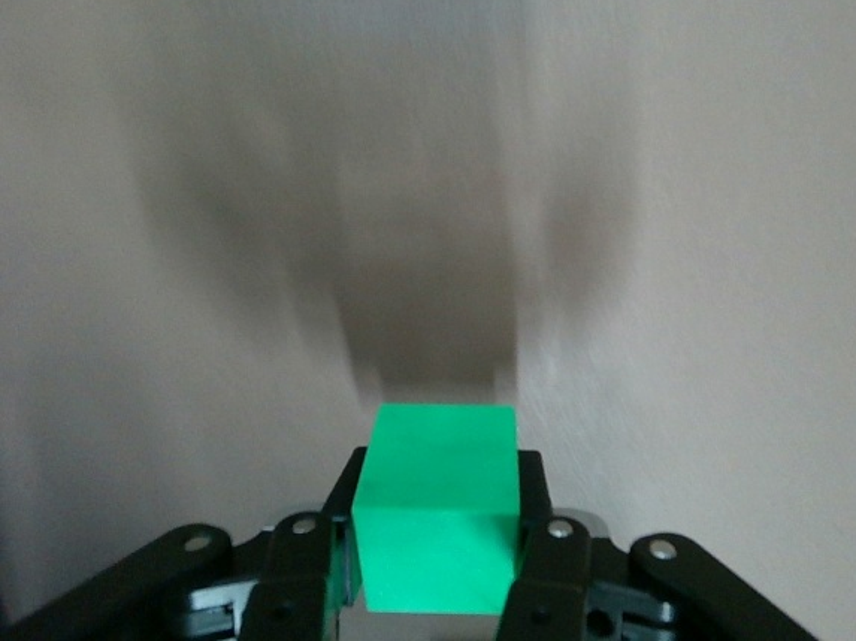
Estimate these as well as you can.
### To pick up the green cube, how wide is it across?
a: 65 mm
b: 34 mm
b

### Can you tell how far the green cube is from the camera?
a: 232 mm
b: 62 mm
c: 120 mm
c

